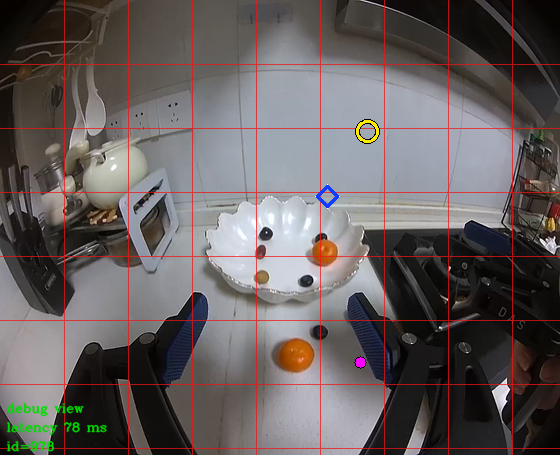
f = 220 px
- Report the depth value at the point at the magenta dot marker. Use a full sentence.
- In this image, the depth of the point at the magenta dot marker is roughly 24.0cm.
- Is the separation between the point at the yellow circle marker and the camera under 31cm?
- No
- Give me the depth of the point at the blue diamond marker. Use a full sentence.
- The camera sees the point at the blue diamond marker at a depth of 51.5cm.
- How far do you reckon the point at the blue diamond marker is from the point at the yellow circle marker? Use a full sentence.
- The distance of the point at the blue diamond marker from the point at the yellow circle marker is about 19.1cm.
